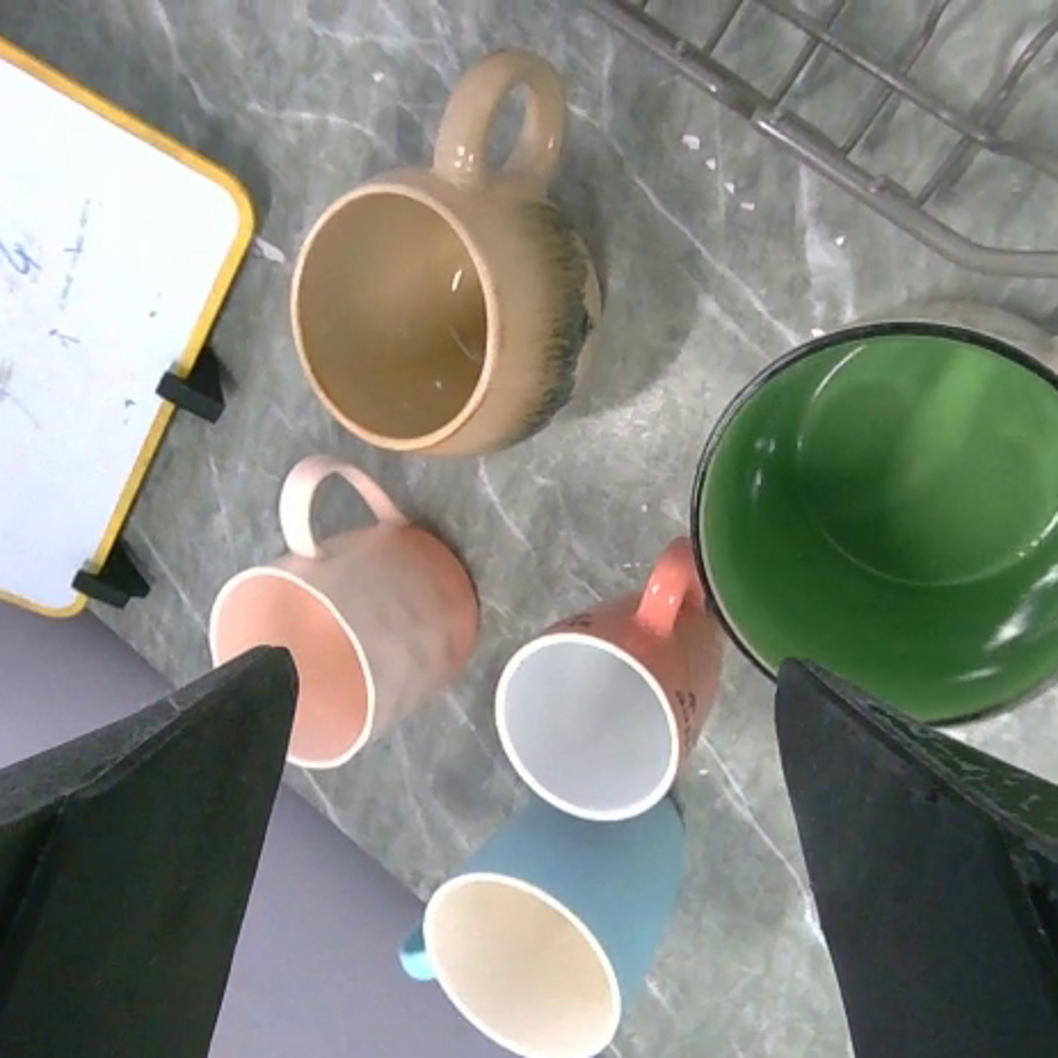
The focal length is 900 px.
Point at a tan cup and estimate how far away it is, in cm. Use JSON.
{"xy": [446, 302], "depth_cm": 36.0}
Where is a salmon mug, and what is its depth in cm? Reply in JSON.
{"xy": [604, 698], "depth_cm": 36.5}
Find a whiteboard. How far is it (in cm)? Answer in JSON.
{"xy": [26, 252], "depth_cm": 39.5}
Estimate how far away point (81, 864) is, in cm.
8.7
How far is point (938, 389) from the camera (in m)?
0.295
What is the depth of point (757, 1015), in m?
0.415
